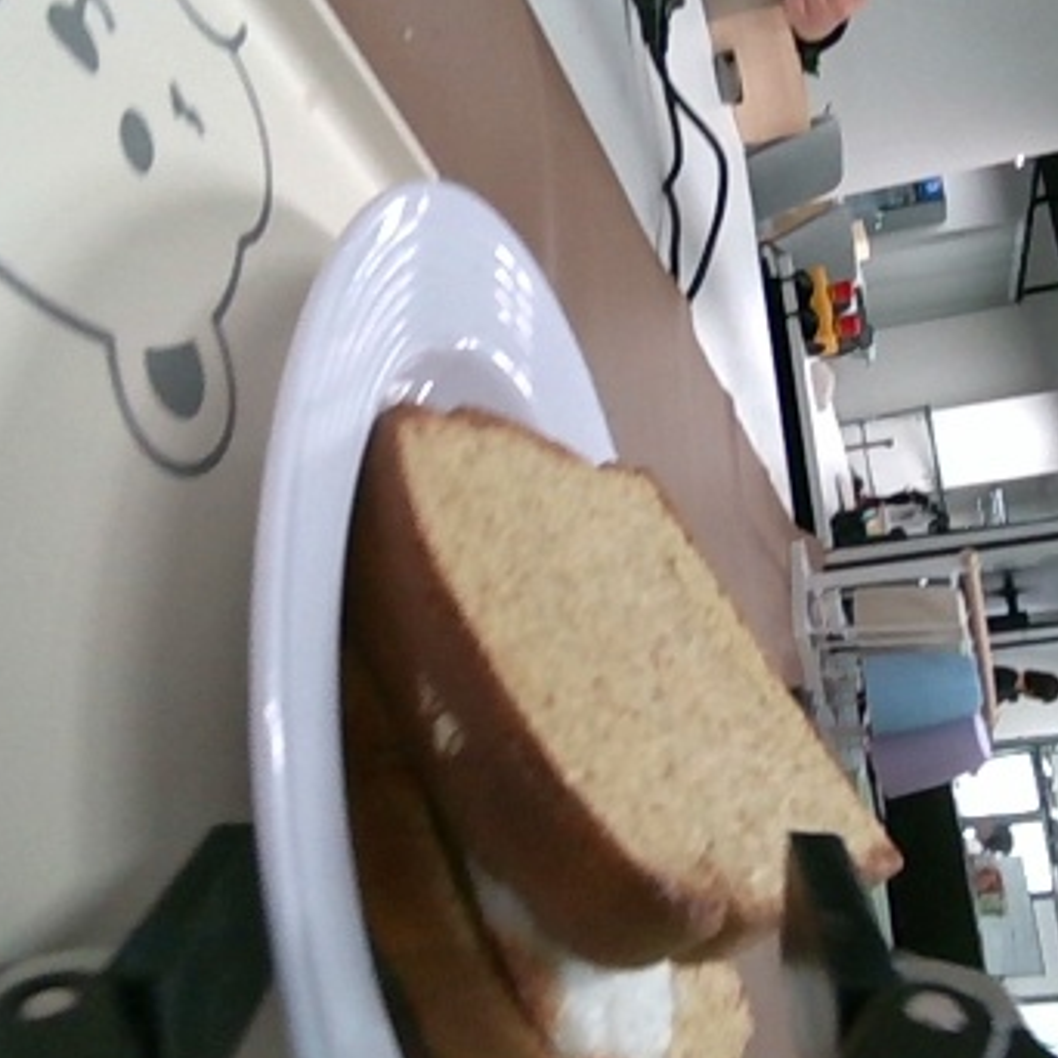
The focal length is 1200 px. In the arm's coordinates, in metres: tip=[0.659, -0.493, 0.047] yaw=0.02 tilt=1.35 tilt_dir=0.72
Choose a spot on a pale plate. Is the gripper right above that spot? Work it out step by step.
Pale plate: pixel (431, 307)
Where the gripper would land: (368, 936)
Gap right in the image ≈ -0.002 m
Gap up in the image ≈ 0.117 m
Image right, in the arm's axes = (cos(yaw), sin(yaw)) = (cos(0.02), sin(0.02)) = (1.000, 0.020)
Image up, in the arm's axes = (-sin(yaw), cos(yaw)) = (-0.020, 1.000)
Move = gap right · image right + gap up · image up = -0.002 · (1.000, 0.020) + 0.117 · (-0.020, 1.000) = (-0.004, 0.117) m
New position = tip + move = (0.659, -0.493) + (-0.004, 0.117) = (0.655, -0.376) m
Distance to move = √((-0.004)² + 0.117²) = 0.117 m
Lined up (within 0.02 m)? 0.117 ≥ 0.02, so no
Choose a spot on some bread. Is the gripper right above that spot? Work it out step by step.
Bread: pixel (617, 756)
Where the gripper would land: (368, 936)
Gap right in the image ≈ 0.019 m
Gap up in the image ≈ 0.030 m
Image right, in the arm's axes = (cos(yaw), sin(yaw)) = (cos(0.02), sin(0.02)) = (1.000, 0.020)
Image up, in the arm's axes = (-sin(yaw), cos(yaw)) = (-0.020, 1.000)
Move = gap right · image right + gap up · image up = 0.019 · (1.000, 0.020) + 0.030 · (-0.020, 1.000) = (0.018, 0.030) m
New position = tip + move = (0.659, -0.493) + (0.018, 0.030) = (0.677, -0.463) m
Distance to move = √(0.018² + 0.030²) = 0.035 m
Lined up (within 0.02 m)? 0.035 ≥ 0.02, so no
